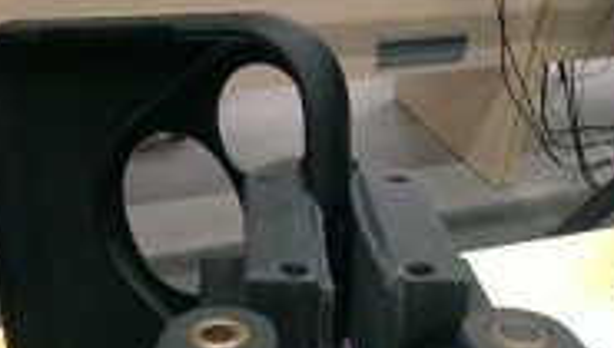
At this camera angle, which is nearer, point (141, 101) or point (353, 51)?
point (141, 101)

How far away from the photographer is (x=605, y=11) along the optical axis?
1.705 m

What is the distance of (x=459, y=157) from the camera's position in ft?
6.562

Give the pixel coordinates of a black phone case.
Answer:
(114,213)

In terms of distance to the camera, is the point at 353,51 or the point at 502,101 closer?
the point at 353,51

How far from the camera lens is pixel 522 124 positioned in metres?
1.795

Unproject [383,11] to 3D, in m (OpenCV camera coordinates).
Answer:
(0.155, -0.337, 1.512)

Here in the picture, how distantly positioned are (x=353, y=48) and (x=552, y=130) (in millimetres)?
622

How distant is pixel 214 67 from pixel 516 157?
5.943 ft

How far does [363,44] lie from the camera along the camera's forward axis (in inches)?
60.57

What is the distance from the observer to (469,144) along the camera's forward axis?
6.410 feet

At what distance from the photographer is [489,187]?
73.74 inches

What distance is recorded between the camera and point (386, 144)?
204.6cm

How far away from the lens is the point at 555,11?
1.660 m

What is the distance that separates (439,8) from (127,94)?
1516 millimetres

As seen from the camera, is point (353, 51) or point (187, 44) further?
point (353, 51)

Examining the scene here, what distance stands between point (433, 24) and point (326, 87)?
5.013ft

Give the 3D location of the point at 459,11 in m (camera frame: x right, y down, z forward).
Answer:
(0.324, -0.349, 1.573)
